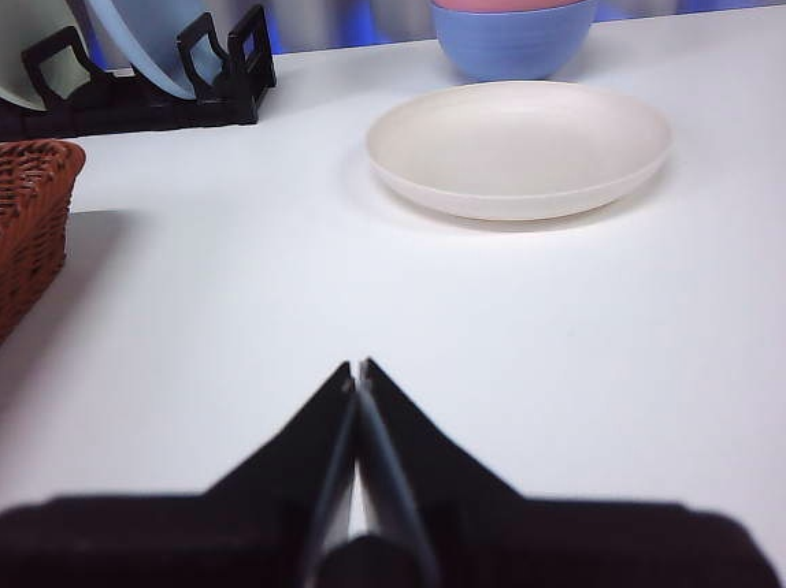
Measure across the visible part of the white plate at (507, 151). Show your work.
Real span: about 18.9 cm
Edges: (369, 151), (666, 151)
Span in the image = 666 - 369 = 297 px
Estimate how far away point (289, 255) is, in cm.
37.2
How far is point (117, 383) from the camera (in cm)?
29.4
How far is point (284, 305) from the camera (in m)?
0.331
